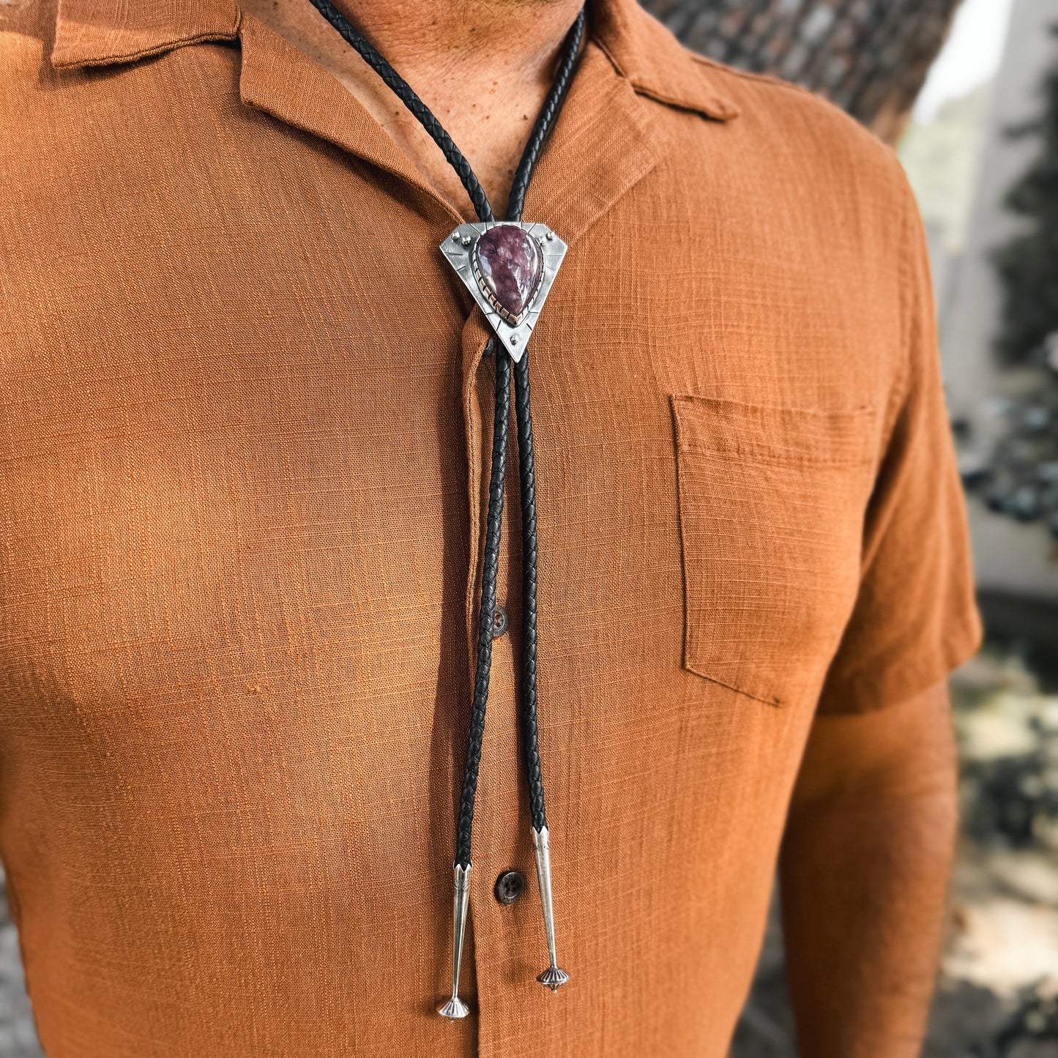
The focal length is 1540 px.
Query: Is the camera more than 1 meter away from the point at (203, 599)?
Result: Nope
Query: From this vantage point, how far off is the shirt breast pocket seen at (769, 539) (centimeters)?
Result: 61.4 centimeters
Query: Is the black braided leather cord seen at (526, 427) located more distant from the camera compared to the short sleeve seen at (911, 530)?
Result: Nope
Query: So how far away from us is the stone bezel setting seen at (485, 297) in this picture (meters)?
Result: 0.562 meters
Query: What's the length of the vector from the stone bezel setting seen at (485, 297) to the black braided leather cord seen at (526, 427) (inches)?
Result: 1.9 inches
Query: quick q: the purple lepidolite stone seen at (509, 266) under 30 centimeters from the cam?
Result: Nope
